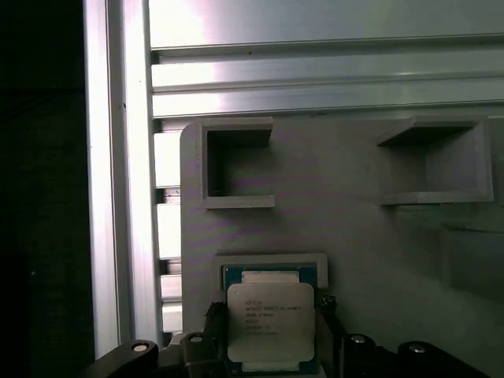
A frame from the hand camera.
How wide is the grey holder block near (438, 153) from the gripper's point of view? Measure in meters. It's about 0.047 m across.
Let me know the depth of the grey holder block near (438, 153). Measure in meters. Looks like 0.159 m.
